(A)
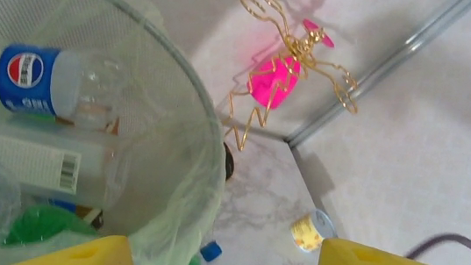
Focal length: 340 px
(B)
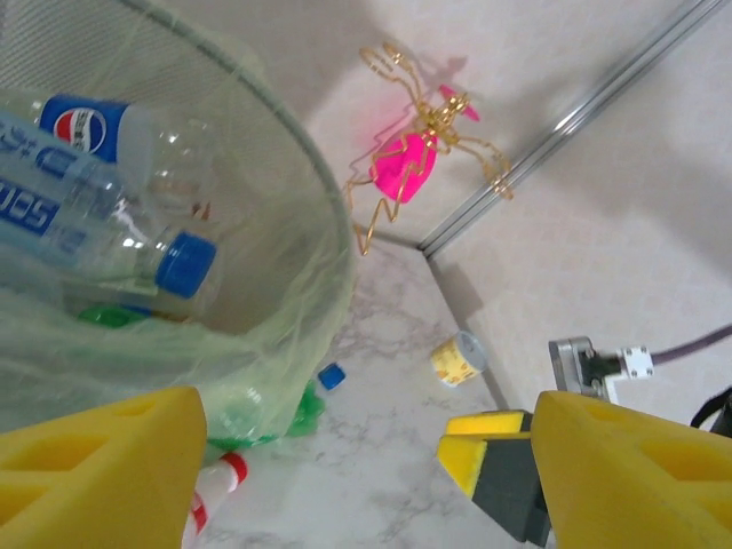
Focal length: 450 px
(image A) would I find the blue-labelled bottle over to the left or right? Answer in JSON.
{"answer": "left"}
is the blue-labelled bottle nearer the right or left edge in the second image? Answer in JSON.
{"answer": "left"}
